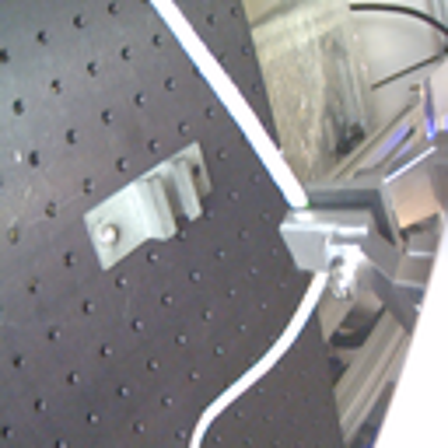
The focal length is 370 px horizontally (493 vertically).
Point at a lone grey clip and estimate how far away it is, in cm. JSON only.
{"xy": [148, 208], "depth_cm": 22.0}
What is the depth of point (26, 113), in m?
0.187
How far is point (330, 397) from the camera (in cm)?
36.4
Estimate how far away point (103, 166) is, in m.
0.217
